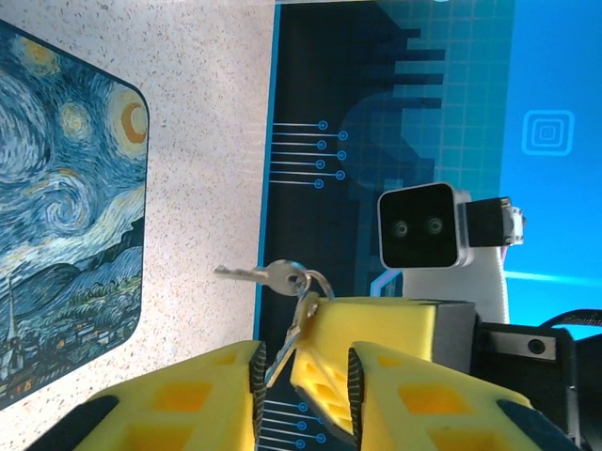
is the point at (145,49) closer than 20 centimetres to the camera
No
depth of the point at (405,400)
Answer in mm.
Depth: 70 millimetres.
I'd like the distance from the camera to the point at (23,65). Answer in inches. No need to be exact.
Estimated at 5 inches.
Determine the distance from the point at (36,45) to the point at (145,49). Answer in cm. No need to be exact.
Somewhere around 20 centimetres.
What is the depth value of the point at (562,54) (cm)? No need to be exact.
Estimated at 61 centimetres.
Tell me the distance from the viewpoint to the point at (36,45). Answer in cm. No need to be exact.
About 12 centimetres.
